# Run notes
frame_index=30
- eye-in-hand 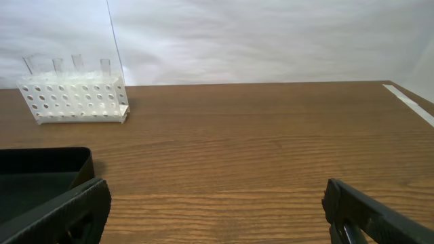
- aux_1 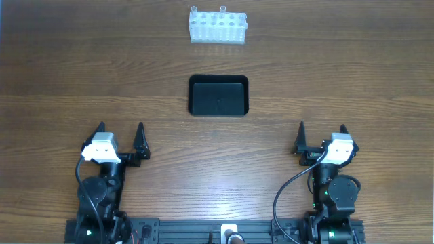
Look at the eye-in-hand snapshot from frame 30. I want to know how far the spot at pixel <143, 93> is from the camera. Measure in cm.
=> Its depth is about 57.6 centimeters.
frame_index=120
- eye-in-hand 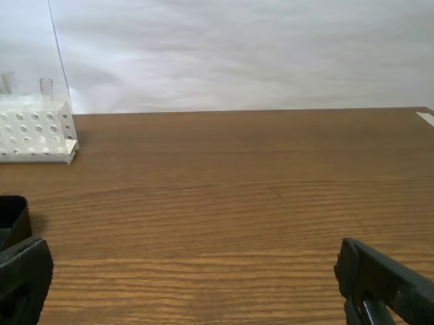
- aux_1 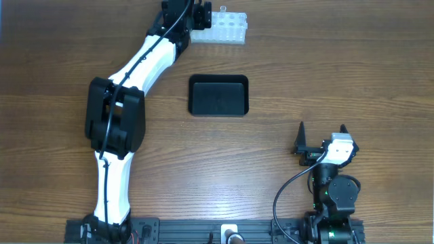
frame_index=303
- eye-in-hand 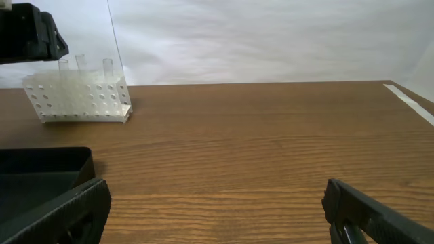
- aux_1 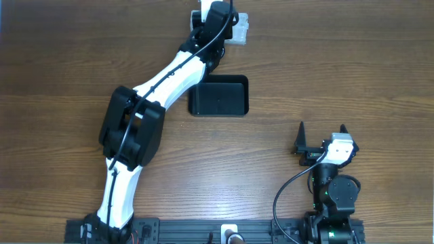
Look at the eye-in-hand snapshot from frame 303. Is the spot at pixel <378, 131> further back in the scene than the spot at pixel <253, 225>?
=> yes
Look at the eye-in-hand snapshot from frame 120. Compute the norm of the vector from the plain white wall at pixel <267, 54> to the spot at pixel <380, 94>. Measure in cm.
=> My estimate is 27.4 centimeters.
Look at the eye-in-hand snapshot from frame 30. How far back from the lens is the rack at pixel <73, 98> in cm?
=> The camera is 42.8 centimeters from the rack at pixel <73, 98>.
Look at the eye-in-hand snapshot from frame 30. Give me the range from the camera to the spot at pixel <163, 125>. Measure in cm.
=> 45.1 centimeters, roughly.
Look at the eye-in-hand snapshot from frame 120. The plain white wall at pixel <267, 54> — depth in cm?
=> Around 58.4 centimeters.
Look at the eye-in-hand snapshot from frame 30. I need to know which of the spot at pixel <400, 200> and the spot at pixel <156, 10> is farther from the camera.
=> Probably the spot at pixel <156, 10>.
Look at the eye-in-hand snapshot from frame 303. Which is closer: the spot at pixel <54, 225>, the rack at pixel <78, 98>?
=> The spot at pixel <54, 225> is closest.
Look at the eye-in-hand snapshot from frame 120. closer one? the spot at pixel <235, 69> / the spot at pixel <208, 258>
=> The spot at pixel <208, 258>, by the look of it.
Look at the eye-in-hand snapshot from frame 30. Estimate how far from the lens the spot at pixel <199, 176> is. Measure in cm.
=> I'd say 33.5 centimeters.
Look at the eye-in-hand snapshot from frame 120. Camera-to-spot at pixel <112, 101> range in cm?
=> Close to 59.4 centimeters.
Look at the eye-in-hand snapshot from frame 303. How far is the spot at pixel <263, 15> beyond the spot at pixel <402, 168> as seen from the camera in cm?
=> Looks like 19.1 centimeters.
